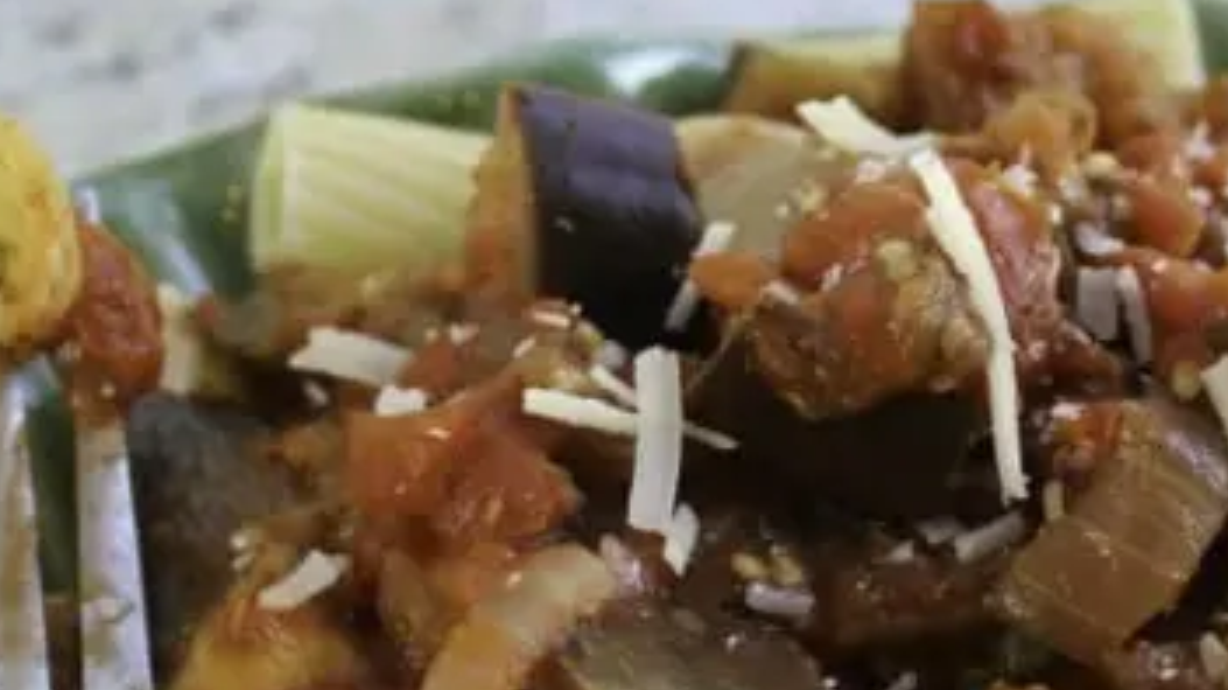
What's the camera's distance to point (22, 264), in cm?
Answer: 32.8 cm
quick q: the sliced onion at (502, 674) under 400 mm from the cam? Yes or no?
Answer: yes
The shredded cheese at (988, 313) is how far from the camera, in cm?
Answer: 30.2 cm
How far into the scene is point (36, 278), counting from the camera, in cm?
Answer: 32.8 cm
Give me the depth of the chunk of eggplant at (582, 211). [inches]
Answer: 12.8 in
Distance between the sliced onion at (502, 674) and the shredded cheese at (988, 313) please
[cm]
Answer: 4.6 cm
